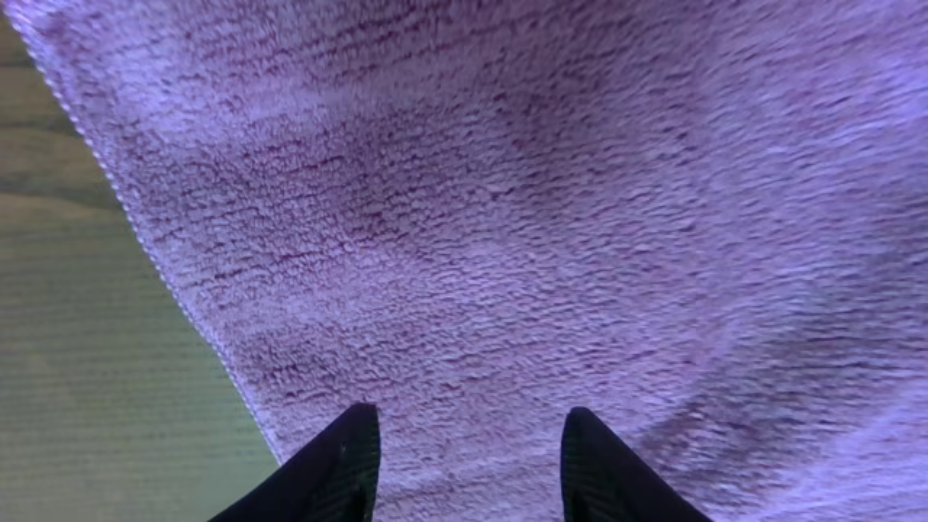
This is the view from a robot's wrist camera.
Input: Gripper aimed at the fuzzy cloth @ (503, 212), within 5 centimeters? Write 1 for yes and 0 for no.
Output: 1
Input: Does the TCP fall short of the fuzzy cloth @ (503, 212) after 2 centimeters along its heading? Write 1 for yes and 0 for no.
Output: 1
